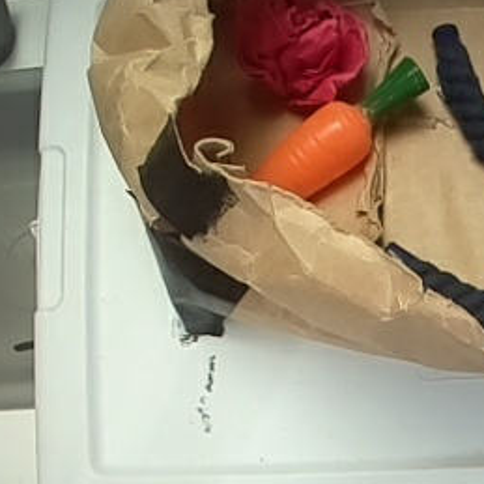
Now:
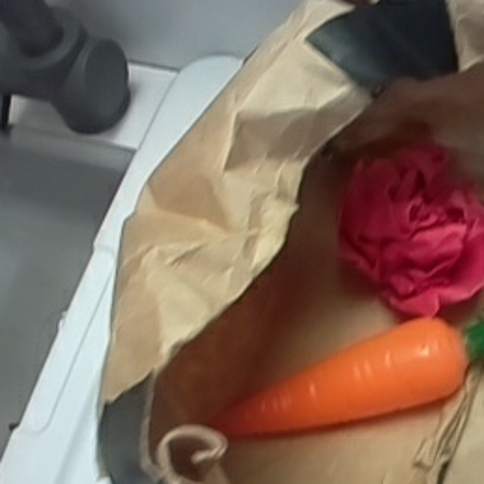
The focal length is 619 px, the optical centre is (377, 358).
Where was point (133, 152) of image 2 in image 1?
[40, 68]
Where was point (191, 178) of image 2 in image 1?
[129, 18]
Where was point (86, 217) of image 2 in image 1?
[14, 147]
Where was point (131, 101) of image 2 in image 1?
[17, 32]
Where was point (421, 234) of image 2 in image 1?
[304, 35]
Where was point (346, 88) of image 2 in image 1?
out of view
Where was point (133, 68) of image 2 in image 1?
[10, 1]
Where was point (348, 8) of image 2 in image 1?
out of view
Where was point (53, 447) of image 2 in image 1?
[73, 314]
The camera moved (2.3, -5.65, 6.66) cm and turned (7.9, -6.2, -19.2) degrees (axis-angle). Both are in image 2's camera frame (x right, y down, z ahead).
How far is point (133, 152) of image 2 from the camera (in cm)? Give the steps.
In image 1: (40, 68)
Lens distortion: too large to triangulate
Estimated depth ≈ 28.8 cm
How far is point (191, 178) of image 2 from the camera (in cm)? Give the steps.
In image 1: (129, 18)
Lens distortion: too large to triangulate
Estimated depth ≈ 15.0 cm
